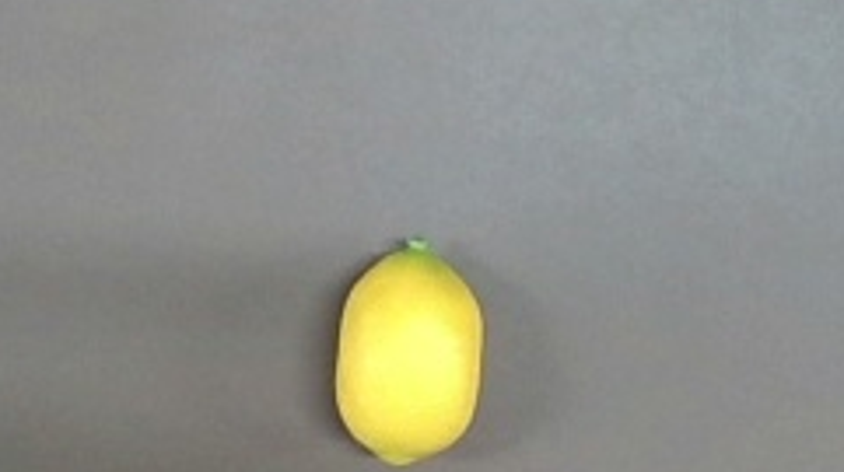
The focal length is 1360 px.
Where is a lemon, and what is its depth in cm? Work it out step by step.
Position in the image: (404, 386)
Endpoints: (409, 242), (409, 463)
Size in the image = 463 - 242 = 221 px
Physical size ≈ 9.0 cm
Depth = focal length × physical size / size in the image = 1360 × 9.0 / 221 = 55.4 cm
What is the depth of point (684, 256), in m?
0.589
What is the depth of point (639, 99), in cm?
58.2
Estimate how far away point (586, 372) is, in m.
0.595
